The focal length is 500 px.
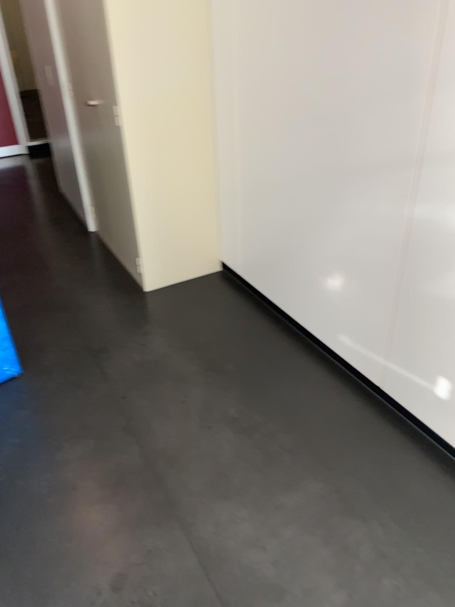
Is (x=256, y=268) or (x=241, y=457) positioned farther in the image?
(x=256, y=268)

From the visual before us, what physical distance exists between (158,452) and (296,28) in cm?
166

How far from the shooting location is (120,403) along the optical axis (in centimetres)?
211

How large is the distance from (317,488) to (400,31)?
1463mm

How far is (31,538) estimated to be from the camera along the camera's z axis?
1592 mm

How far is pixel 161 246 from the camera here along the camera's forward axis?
2814mm

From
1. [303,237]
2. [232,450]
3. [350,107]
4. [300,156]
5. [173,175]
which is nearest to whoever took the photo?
[350,107]

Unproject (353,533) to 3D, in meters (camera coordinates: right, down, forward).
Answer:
(0.39, 0.72, 1.57)

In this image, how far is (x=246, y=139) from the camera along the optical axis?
2414 mm

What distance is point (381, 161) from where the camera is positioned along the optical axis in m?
1.69

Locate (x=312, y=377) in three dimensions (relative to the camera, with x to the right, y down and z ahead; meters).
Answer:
(0.37, 0.33, 2.22)

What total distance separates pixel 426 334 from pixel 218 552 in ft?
3.23

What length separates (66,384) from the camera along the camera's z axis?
2.21 m

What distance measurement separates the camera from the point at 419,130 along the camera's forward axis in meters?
1.51

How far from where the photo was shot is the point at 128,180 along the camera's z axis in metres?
2.55

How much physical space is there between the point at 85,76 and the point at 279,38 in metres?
1.29

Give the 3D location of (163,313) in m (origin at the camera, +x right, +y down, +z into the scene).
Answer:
(-0.35, 0.06, 2.68)

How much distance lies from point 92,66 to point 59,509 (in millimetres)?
2152

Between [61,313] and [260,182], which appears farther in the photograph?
[61,313]

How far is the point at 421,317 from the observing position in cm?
173

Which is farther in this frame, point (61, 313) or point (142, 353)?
point (61, 313)

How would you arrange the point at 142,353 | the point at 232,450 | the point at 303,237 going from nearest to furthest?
the point at 232,450 < the point at 303,237 < the point at 142,353

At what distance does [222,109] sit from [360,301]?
122cm
